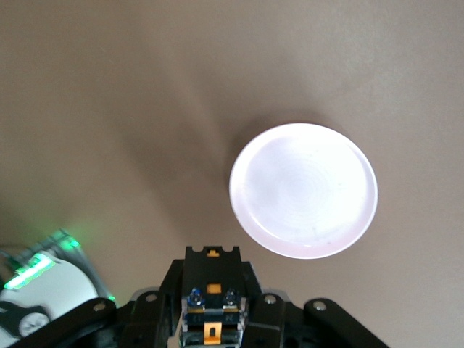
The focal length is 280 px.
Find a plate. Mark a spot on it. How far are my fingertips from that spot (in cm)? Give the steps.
Where the fingertips would meet: pixel (215, 277), depth ≈ 16.4 cm
Plate: pixel (303, 192), depth ≈ 37.2 cm
Forward = object depth - fingertip depth = 37.2 - 16.4 = 20.8 cm
Right of the fingertips ≈ 10.3 cm
Down from the fingertips ≈ -3.7 cm
Distance = √(forward² + right² + down²) = √(20.8² + 10.3² + (-3.7)²) = 23.5 cm
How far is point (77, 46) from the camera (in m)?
0.410
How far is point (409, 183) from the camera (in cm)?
33.6
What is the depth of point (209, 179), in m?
0.410
